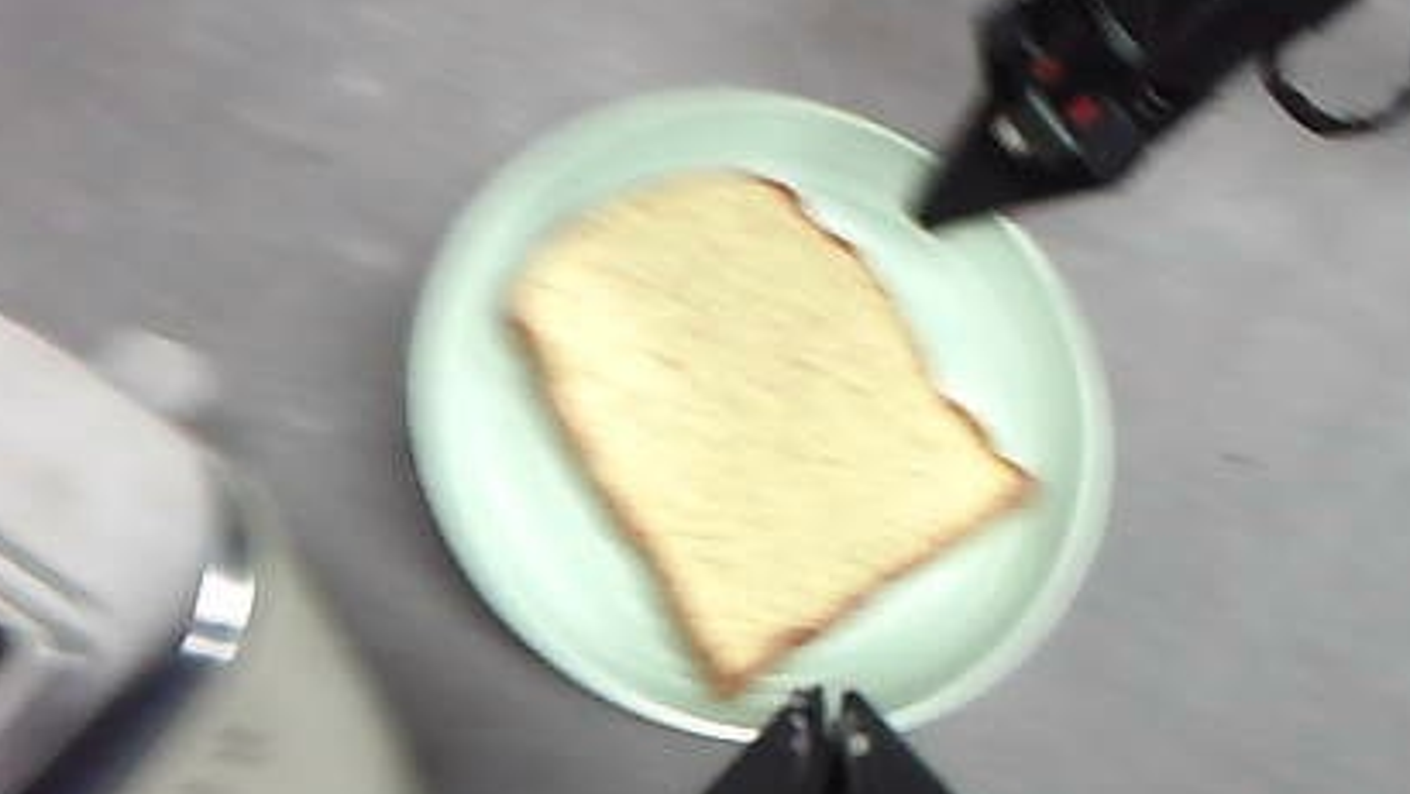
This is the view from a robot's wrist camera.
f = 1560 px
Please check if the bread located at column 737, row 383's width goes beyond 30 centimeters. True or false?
False.
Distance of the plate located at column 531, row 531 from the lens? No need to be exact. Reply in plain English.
I'd estimate 49 centimeters.
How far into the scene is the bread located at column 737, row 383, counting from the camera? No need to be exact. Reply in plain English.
Roughly 51 centimeters from the viewpoint.
